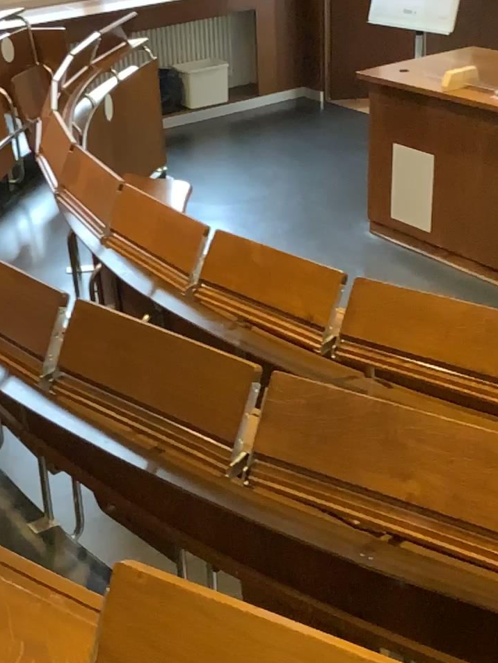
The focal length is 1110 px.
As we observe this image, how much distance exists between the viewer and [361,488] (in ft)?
6.46

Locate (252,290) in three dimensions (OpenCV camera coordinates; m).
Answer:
(0.01, -0.12, 3.18)

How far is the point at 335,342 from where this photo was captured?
296 cm

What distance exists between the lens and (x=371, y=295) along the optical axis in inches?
113

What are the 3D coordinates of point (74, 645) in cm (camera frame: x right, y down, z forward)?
(-21, 39, 135)

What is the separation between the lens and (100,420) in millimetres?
2426

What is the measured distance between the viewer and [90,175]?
407 centimetres

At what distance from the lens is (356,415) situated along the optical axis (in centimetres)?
197

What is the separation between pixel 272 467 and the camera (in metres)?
2.07

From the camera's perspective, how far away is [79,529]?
3326 mm

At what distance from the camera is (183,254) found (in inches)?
136
